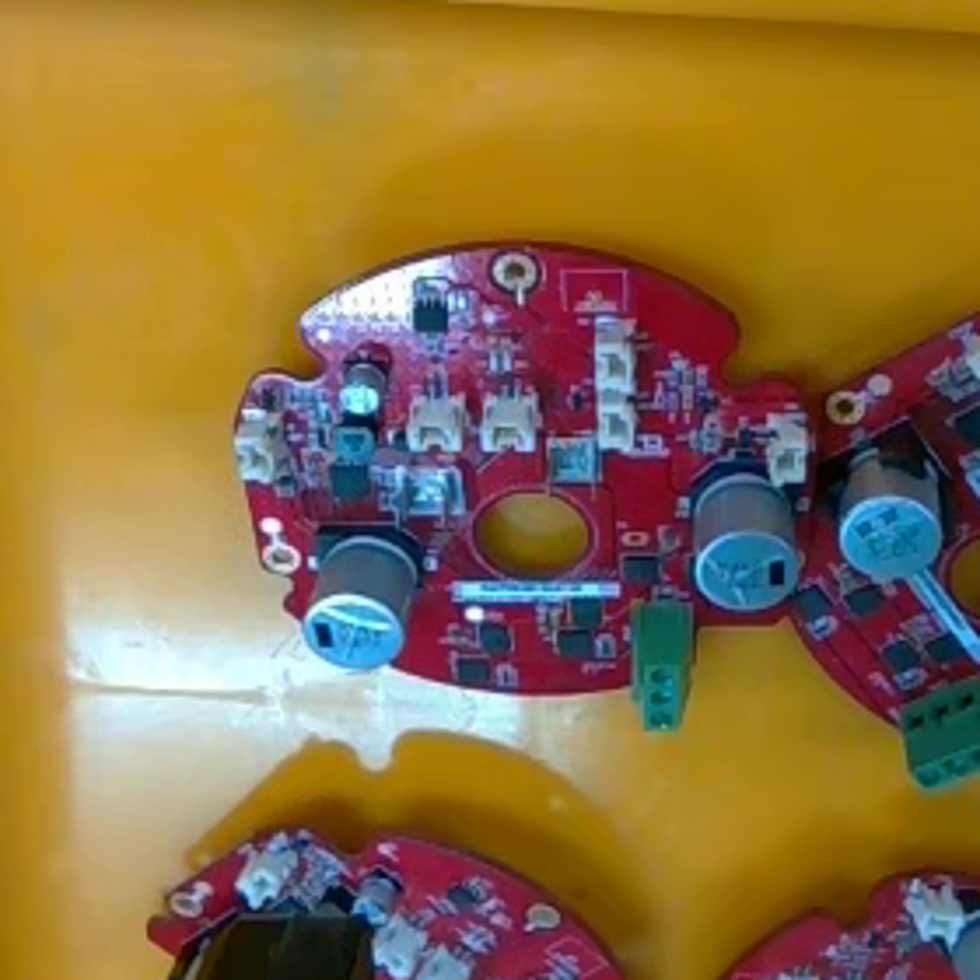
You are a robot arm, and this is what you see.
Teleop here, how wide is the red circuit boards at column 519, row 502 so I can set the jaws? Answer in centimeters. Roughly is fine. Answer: 9 cm
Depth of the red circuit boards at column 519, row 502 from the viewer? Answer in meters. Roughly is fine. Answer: 0.23 m
